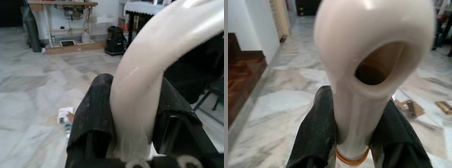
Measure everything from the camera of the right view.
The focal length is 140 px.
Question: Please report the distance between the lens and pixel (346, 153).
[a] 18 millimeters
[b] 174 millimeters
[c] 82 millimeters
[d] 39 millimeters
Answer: c

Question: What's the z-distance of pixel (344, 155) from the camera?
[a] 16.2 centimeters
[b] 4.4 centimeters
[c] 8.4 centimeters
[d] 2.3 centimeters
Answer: c

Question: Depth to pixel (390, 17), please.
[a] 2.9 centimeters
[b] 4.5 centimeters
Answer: b

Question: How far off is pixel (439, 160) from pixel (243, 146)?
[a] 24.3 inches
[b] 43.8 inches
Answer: b

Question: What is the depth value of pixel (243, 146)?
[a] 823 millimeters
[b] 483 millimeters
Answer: a

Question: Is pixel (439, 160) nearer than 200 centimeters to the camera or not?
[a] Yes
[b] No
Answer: a

